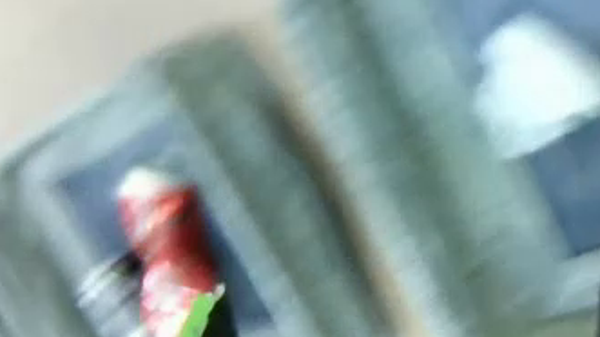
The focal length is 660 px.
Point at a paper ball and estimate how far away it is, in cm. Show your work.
Location: (544, 80)
Edge pixels: (509, 20), (567, 130)
Apparent size = sqrt((567 - 509)^2 + (130 - 20)^2) = 124 px
True size: about 5.6 cm
Depth = focal length * true size / apparent size = 660 * 5.6 / 124 = 29.8 cm
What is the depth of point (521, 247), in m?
0.33
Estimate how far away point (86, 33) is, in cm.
41.6
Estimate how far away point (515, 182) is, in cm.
31.6
